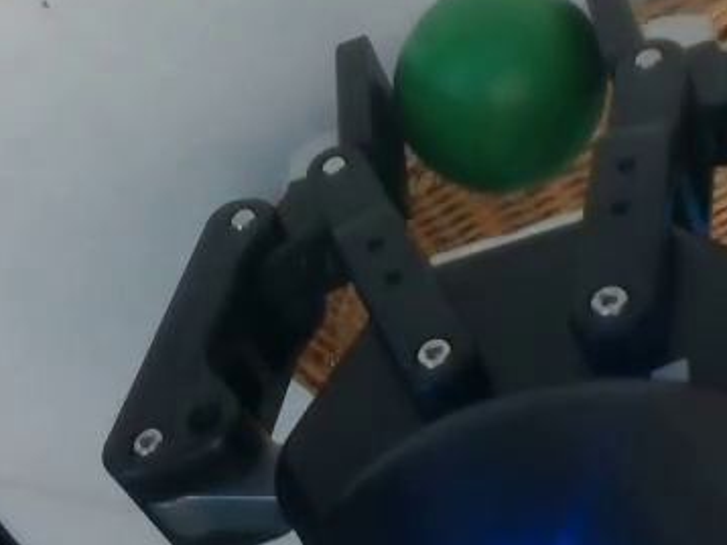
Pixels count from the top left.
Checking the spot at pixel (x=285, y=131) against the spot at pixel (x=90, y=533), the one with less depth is the spot at pixel (x=285, y=131).
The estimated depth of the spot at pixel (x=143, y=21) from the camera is 417 mm.
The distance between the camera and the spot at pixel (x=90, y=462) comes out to 606 mm.
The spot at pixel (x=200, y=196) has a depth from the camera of 473 mm.
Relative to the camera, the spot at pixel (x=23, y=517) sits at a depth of 646 mm.
